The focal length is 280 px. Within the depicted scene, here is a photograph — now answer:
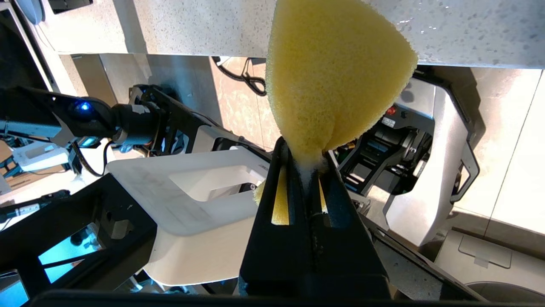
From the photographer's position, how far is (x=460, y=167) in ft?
2.754

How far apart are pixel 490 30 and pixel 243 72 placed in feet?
4.934

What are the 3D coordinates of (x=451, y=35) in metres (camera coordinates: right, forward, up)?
(0.134, 0.204, 0.088)

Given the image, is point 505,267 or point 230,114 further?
point 230,114

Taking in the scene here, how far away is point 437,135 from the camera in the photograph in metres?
0.804

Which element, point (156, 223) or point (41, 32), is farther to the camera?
point (41, 32)

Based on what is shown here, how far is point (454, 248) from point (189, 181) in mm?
1091

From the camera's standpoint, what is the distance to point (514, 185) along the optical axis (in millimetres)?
930

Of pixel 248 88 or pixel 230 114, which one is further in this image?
pixel 230 114

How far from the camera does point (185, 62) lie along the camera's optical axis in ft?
6.520

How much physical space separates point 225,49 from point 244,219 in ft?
0.759

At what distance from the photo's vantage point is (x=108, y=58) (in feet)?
9.521

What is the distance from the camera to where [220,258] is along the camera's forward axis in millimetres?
281

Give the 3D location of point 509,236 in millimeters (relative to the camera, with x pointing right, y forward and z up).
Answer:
(874, 1004, -306)

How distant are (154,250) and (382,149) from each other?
2.837 feet

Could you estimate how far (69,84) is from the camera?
104.3 centimetres

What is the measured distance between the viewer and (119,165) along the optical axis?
290mm
